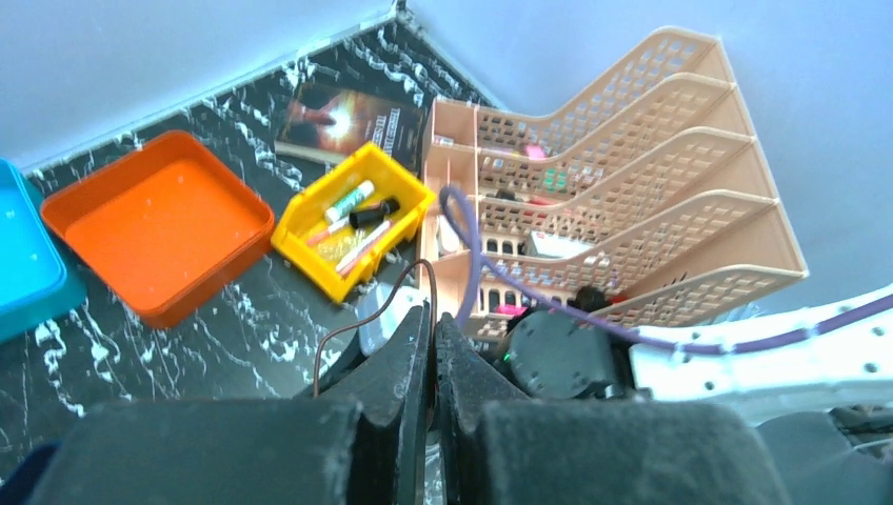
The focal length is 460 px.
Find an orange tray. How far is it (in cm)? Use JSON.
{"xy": [162, 221], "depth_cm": 57.2}
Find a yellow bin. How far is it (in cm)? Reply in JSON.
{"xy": [370, 165], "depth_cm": 62.3}
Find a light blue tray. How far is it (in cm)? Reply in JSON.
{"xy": [28, 268], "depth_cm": 51.2}
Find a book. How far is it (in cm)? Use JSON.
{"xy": [339, 118], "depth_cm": 70.0}
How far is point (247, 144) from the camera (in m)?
0.655
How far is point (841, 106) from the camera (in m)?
0.513
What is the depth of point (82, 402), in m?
0.471
